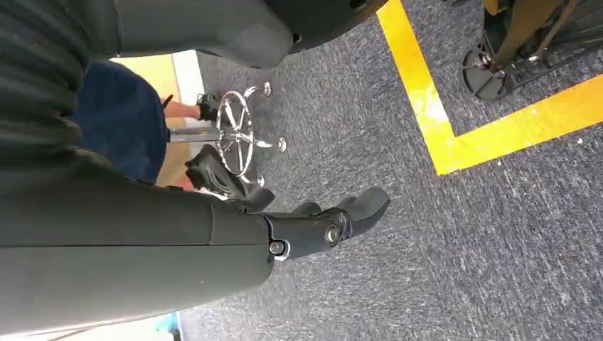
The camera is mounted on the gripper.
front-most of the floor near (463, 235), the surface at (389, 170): the floor near (463, 235)
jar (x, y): no jar in view
